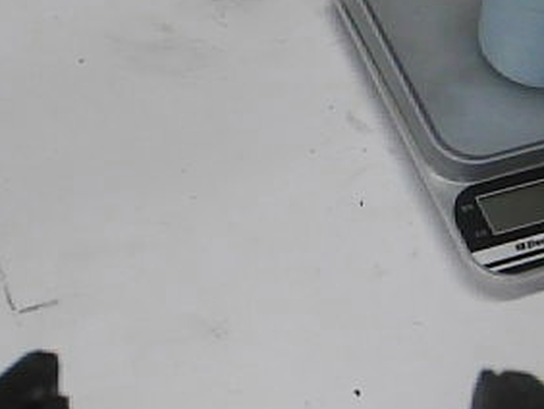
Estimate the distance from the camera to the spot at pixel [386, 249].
43.9 cm.

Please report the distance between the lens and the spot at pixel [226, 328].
41.3 cm.

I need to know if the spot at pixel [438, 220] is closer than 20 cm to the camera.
No.

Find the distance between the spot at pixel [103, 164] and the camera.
45.6 cm.

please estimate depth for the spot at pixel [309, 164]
46.3 cm.

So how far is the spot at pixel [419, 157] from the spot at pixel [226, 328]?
12.3 cm.

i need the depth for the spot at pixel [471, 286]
43.1 cm.

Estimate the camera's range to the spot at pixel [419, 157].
44.7 cm.

